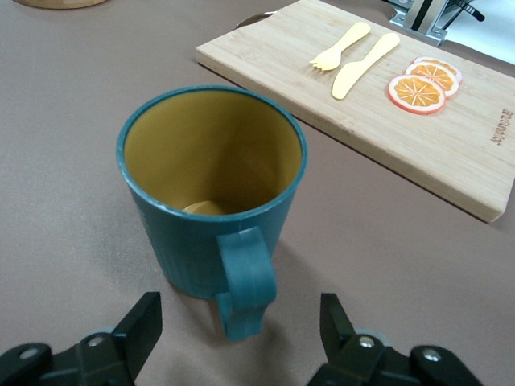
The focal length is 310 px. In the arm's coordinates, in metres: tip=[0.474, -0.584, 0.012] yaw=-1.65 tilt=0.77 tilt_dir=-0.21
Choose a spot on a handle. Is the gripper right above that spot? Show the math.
Handle: at (245, 281)
Spot straight below the gripper: (240, 314)
Error right in the image ≈ -0.001 m
Error up in the image ≈ -0.007 m, after correcting for the viewing angle (in raw pixels, the point is above the landing spot)
Image right, in the arm's axes = (cos(yaw), sin(yaw)) = (cos(-1.65), sin(-1.65)) = (-0.079, -0.997)
Image up, in the arm's axes = (-sin(yaw), cos(yaw)) = (0.997, -0.079)
Move = error right · image right + error up · image up = -0.001 · (-0.079, -0.997) + (-0.007) · (0.997, -0.079) = (-0.007, 0.002) m
New position = tip + move = (0.474, -0.584) + (-0.007, 0.002) = (0.467, -0.582) m
Distance to move = √((-0.007)² + 0.002²) = 0.007 m
Lined up (within 0.02 m)? 0.007 < 0.02, so yes
